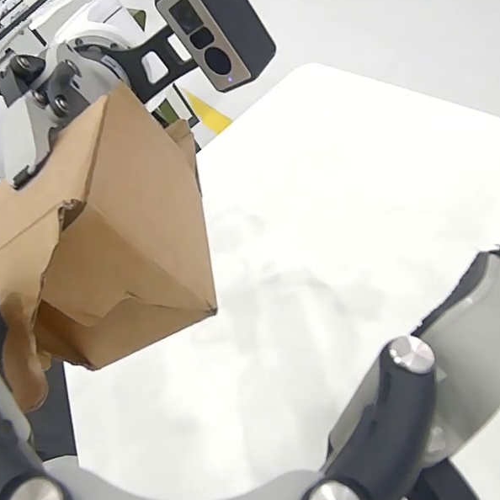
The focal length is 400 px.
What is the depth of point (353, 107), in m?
0.54
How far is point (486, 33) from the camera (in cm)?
134.7
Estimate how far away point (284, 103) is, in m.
0.63
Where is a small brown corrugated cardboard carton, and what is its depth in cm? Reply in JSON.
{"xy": [94, 258], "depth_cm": 14.6}
